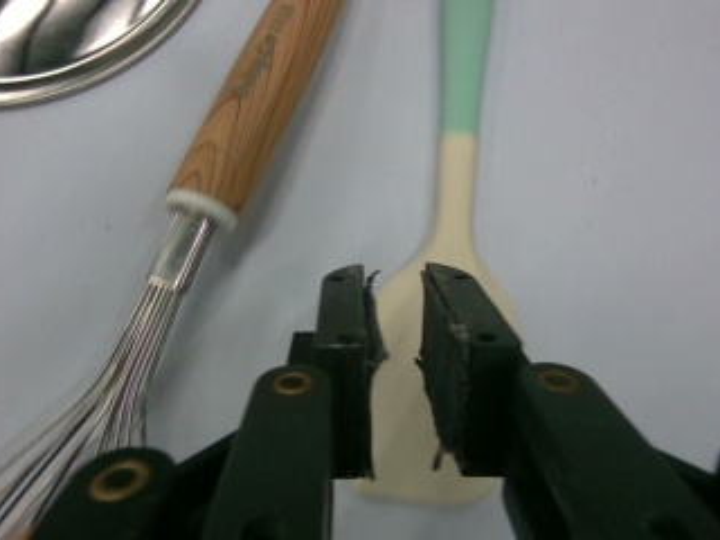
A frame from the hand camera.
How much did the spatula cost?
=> Can't tell from the photo.
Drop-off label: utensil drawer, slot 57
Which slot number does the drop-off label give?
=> Slot 57
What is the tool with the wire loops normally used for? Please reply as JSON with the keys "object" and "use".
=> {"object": "whisk", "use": "beating or mixing ingredients such as eggs, cream or batter"}
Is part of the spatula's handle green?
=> Yes, the upper part of its handle is mint green.
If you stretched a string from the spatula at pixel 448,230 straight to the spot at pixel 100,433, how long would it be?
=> approximately 111 millimetres
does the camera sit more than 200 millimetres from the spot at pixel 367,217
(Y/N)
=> N
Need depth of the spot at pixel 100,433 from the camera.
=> approximately 127 millimetres
